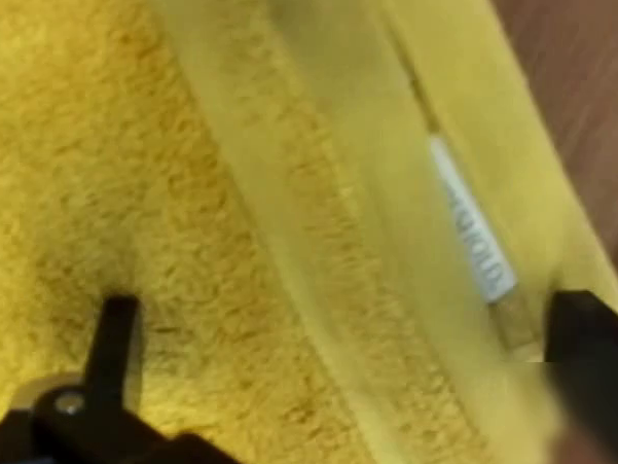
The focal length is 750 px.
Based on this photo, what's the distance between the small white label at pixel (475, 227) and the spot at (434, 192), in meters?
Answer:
0.013m
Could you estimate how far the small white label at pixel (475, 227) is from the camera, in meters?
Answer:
0.170m
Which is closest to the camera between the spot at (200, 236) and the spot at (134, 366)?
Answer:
the spot at (134, 366)
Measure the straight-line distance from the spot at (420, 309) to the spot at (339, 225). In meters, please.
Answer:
0.027m
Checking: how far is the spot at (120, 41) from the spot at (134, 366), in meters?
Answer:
0.064m
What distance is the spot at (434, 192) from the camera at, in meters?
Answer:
0.165m
